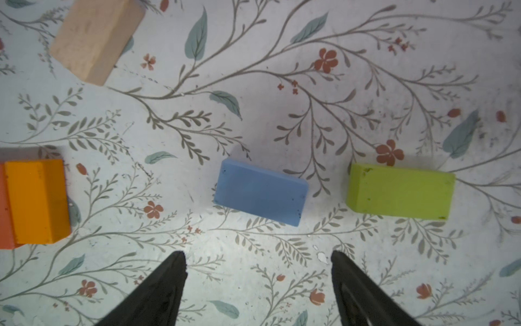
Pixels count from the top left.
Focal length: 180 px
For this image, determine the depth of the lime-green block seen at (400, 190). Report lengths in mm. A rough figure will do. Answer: ~118 mm.
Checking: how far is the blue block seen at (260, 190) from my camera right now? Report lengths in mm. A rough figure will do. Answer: ~121 mm.
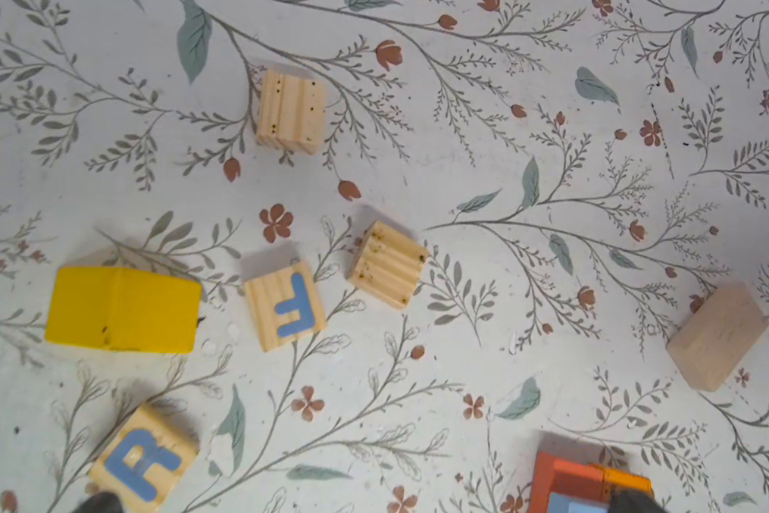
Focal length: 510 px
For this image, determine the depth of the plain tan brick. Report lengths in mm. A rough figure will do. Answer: ~288 mm.
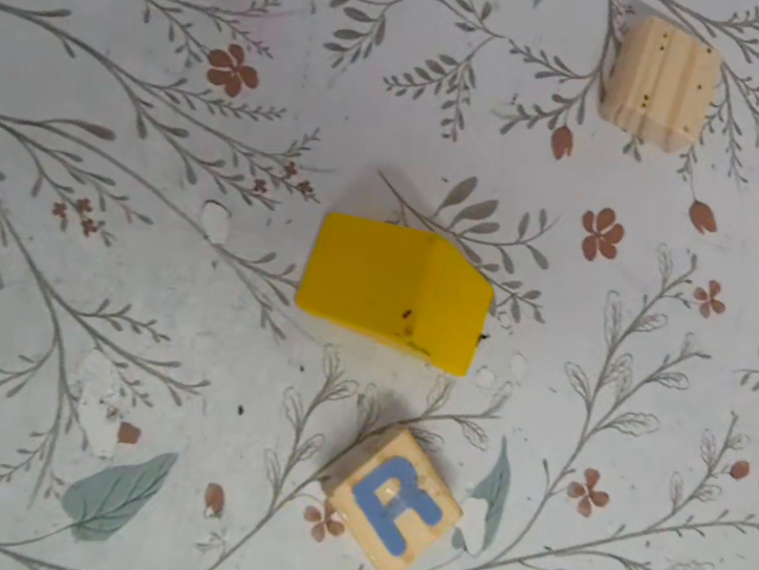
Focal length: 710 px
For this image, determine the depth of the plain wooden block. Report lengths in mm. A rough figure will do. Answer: ~226 mm.
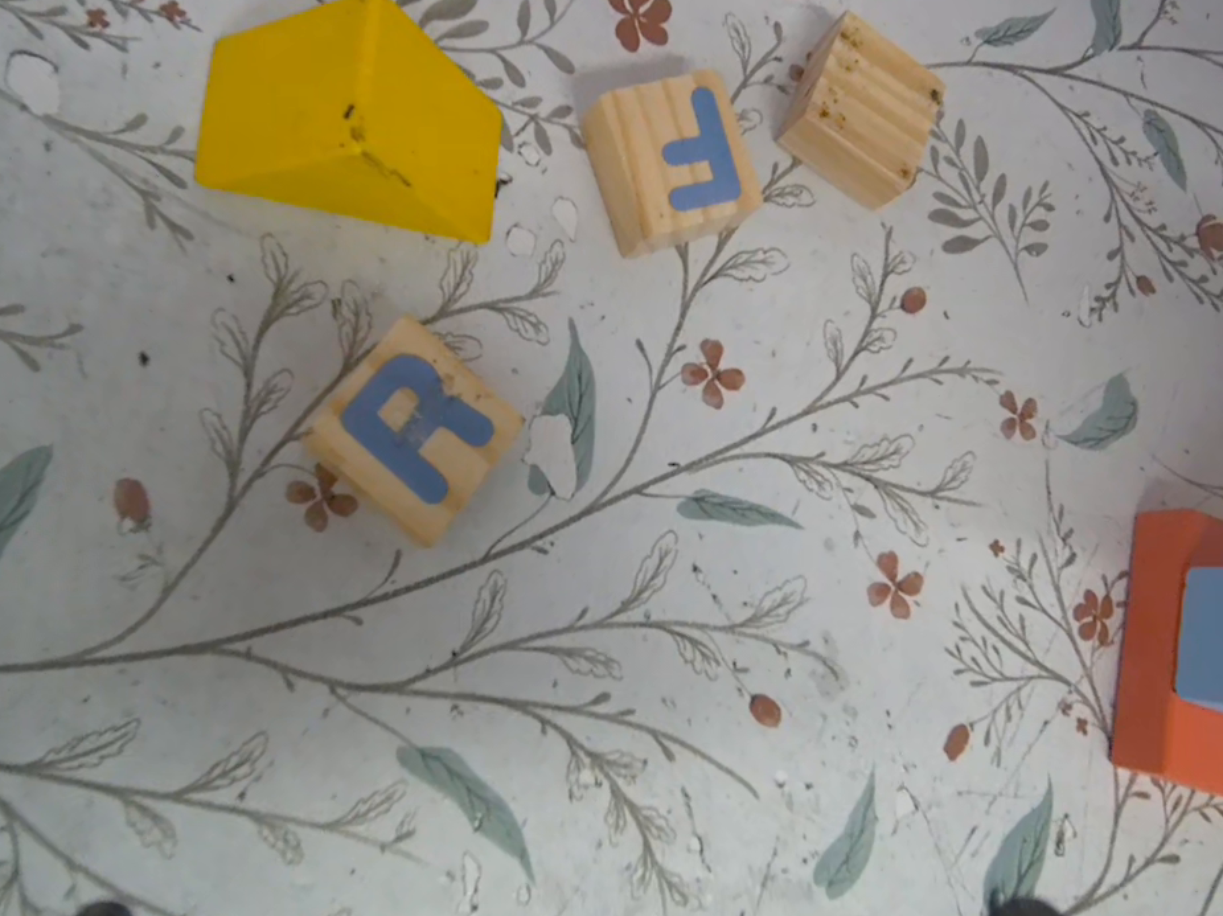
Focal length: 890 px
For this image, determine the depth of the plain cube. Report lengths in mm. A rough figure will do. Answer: ~204 mm.
